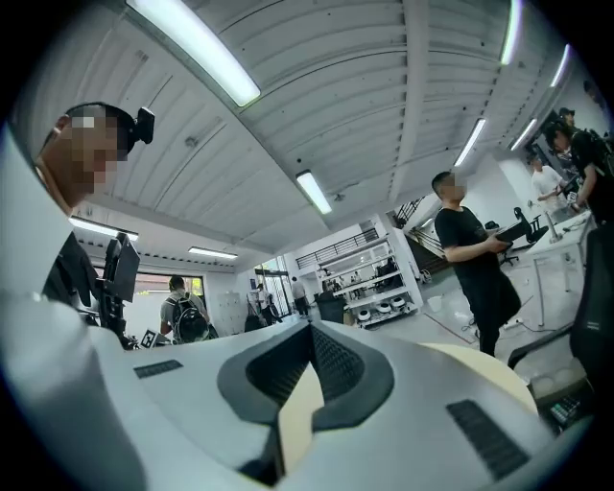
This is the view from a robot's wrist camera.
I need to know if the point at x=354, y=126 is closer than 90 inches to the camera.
Yep
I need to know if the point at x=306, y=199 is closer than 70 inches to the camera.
Nope
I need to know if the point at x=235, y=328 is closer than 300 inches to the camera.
Yep
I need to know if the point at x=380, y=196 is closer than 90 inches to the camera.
Nope
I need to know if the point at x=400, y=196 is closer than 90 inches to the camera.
Nope
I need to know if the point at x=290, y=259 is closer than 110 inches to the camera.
Nope
